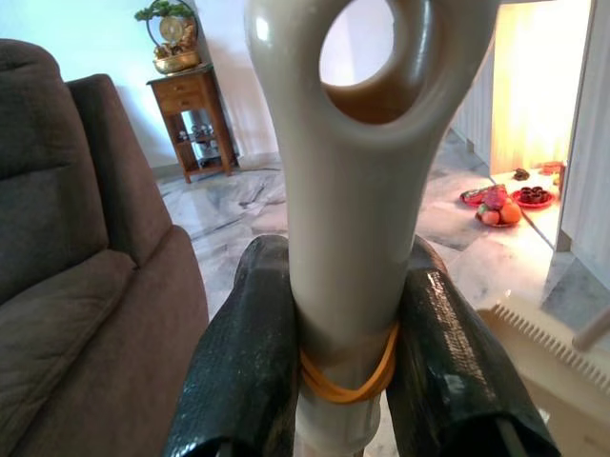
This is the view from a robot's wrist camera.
Q: Roughly how much farther back than pixel 355,421 is pixel 79,164? Use a full sentence.
A: In this image, pixel 79,164 is behind pixel 355,421 by roughly 66.3 cm.
Q: Tell me the distance from the camera to pixel 589,140. Use a full sentence.
A: Pixel 589,140 appears at a camera distance of 104.0 cm.
Q: What depth does the camera see pixel 294,252 at? Use a full sentence.
A: Seen from the camera, pixel 294,252 lies at a depth of 6.4 cm.
